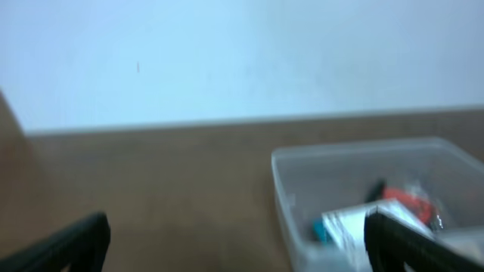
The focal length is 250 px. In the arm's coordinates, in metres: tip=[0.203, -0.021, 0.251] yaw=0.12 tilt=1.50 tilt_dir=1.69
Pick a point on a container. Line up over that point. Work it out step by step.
Container: pixel (327, 174)
Spot straight below the gripper: below the picture
Error right in the picture ≈ 0.145 m
Error up in the picture ≈ 0.277 m
Picture right, in the arm's axes = (cos(yaw), sin(yaw)) = (cos(0.12), sin(0.12)) = (0.993, 0.120)
Picture up, in the arm's axes = (-sin(yaw), cos(yaw)) = (-0.120, 0.993)
Move = error right · picture right + error up · picture up = 0.145 · (0.993, 0.120) + 0.277 · (-0.120, 0.993) = (0.111, 0.292) m
Goal = tip + move = (0.203, -0.021) + (0.111, 0.292) = (0.314, 0.271) m
Length of the move = √(0.111² + 0.292²) = 0.312 m
Lined up already (within 0.02 m)? 0.312 ≥ 0.02, so no
